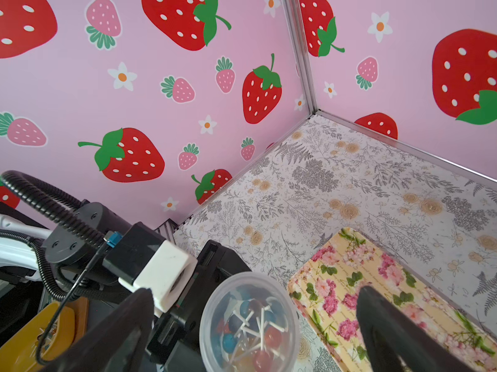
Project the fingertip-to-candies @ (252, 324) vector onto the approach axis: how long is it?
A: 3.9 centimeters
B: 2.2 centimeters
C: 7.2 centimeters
A
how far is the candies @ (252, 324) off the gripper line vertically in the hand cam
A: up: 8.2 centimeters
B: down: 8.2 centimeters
B
